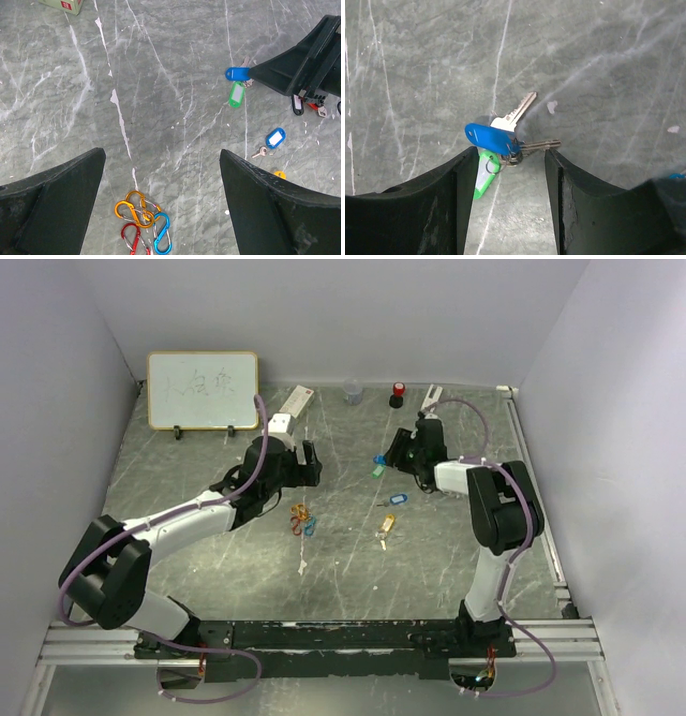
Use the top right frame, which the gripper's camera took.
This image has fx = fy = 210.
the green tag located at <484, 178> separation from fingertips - 4.8 centimeters
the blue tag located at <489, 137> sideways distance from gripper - 2.0 centimeters to the left
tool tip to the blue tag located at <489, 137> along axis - 1.3 centimeters
